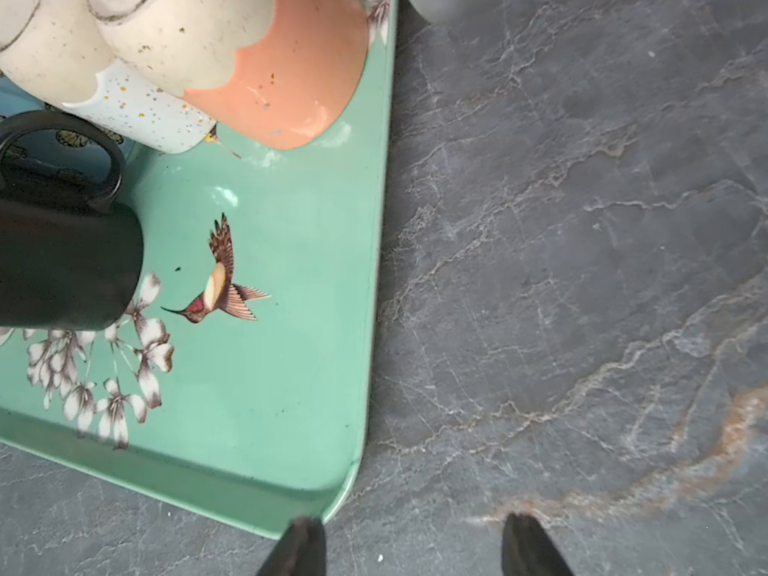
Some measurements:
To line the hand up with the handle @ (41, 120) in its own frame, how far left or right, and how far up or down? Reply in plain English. It's 19.7 centimetres left and 3.3 centimetres up in the gripper's frame.
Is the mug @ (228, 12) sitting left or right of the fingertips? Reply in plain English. I'd say left.
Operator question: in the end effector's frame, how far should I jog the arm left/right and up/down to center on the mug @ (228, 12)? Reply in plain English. The alignment correction needed for the mug @ (228, 12) in the gripper's own frame is 7.0 centimetres left and 8.2 centimetres up.
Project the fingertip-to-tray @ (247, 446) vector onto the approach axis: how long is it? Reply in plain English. Estimated 11.9 centimetres.
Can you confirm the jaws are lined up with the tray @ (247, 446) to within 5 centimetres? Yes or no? no
